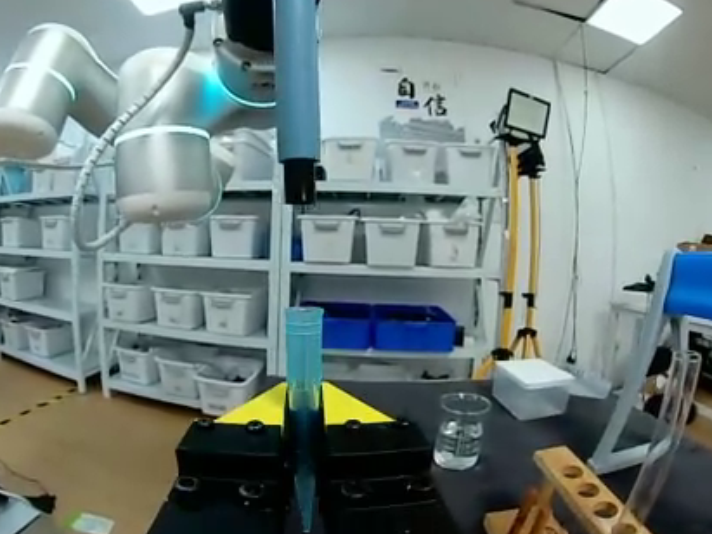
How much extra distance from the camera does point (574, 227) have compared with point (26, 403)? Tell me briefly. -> Approximately 2.9 ft.
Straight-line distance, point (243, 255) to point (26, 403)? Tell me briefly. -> My estimate is 5.7 ft.
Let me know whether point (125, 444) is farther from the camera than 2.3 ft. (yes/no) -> yes
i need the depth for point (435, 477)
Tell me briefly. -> The camera is 1.2 ft from point (435, 477).
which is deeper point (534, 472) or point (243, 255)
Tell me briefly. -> I'd go with point (243, 255).
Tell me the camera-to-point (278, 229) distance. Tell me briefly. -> It's roughly 6.0 ft from the lens.
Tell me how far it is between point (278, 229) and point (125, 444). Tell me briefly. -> Roughly 4.6 ft in a straight line.
